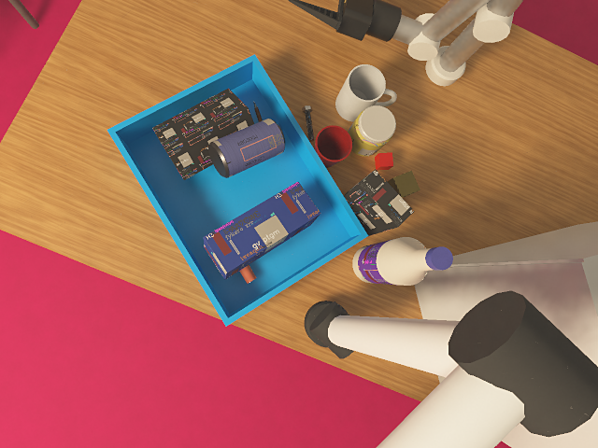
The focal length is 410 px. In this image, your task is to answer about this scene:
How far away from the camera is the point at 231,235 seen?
689 mm

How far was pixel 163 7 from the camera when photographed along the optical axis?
0.829m

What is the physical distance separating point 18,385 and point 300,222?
123.1cm

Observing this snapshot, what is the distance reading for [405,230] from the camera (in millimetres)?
839

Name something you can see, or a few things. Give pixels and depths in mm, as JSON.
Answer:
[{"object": "bolt", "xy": [307, 113], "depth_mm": 827}, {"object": "cup", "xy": [333, 145], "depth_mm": 824}, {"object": "mug", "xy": [364, 89], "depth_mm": 843}, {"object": "cube", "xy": [384, 161], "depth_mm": 822}]

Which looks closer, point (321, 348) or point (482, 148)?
point (321, 348)

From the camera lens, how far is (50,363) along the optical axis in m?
1.359

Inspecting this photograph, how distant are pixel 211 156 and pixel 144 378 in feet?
3.323

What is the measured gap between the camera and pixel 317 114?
84.5 centimetres

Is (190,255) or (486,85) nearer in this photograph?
(190,255)

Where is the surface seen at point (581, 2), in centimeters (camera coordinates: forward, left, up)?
(181.6, -125.7, 98.7)

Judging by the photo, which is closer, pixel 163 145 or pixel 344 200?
pixel 163 145

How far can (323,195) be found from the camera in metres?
0.822

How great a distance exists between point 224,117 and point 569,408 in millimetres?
622

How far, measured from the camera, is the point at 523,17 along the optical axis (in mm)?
1767

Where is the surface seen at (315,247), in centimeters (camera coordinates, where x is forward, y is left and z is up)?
(80.7, -3.2, -4.7)

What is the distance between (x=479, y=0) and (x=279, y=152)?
16.05 inches

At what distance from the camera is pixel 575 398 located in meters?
0.249
